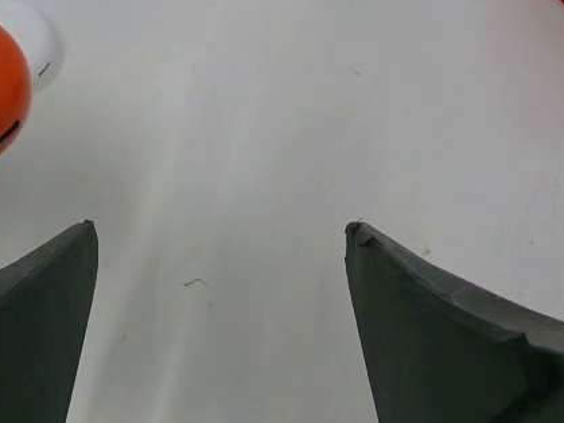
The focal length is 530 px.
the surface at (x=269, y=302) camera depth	244 mm
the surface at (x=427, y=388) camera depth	97 mm
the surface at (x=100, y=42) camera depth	251 mm
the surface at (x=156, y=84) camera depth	256 mm
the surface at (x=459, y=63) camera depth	338 mm
